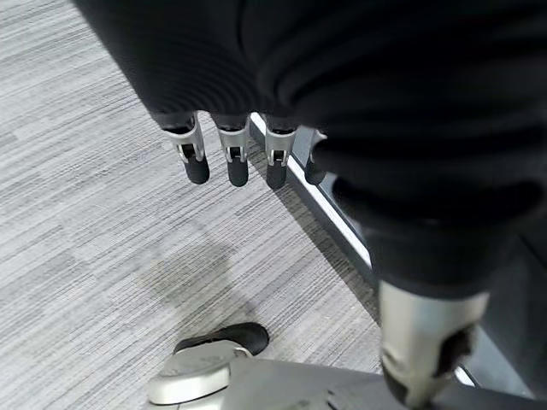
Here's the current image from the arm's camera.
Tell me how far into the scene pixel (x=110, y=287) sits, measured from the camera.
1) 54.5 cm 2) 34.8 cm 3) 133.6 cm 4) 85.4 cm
1
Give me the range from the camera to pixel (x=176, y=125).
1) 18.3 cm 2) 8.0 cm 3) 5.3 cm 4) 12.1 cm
4
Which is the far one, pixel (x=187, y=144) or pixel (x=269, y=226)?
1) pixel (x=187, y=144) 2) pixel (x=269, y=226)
2
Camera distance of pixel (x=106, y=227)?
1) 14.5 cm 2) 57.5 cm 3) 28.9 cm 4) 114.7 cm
2
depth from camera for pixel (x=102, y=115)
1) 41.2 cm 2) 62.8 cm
2
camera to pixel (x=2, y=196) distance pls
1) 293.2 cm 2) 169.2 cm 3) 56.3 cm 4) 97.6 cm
3
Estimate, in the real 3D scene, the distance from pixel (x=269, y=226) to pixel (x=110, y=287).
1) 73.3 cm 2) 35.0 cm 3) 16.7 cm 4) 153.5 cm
2
